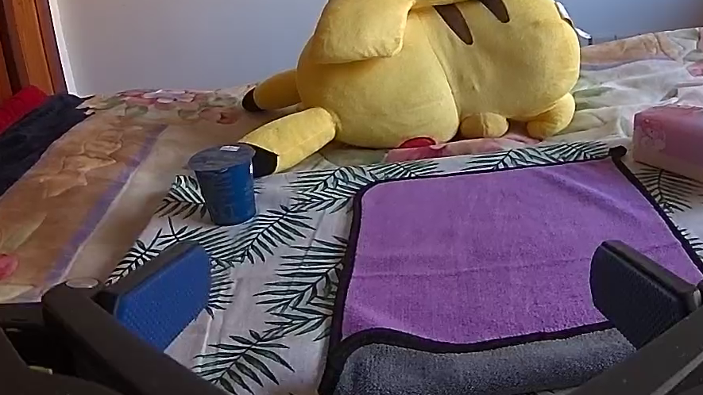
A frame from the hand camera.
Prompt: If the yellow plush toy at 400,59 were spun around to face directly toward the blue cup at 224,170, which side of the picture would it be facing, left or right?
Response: Left.

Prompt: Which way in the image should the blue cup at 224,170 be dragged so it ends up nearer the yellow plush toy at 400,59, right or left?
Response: Right.

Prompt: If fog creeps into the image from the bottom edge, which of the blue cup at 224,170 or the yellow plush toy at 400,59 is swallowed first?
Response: The blue cup.

